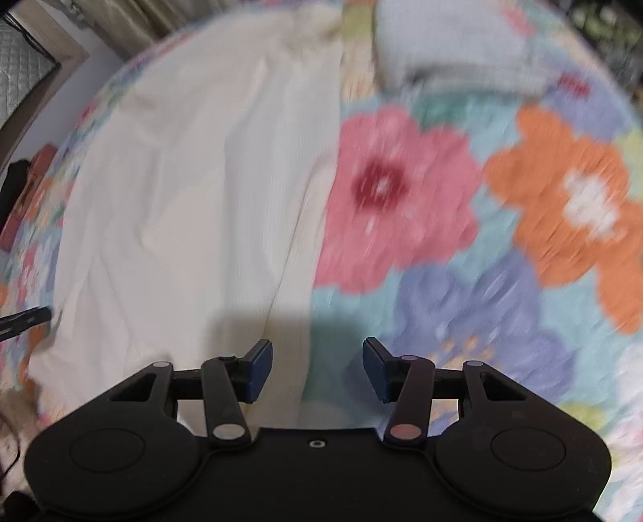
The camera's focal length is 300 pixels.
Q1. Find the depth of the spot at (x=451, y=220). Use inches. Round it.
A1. 7 inches.

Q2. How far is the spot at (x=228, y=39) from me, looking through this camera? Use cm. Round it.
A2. 33 centimetres.

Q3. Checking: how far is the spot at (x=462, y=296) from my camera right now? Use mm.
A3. 173 millimetres.

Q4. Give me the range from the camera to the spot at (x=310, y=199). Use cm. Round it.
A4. 23 centimetres.

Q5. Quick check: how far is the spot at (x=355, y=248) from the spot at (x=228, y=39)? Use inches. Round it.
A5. 16 inches.

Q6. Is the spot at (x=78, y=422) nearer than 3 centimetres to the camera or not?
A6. No.

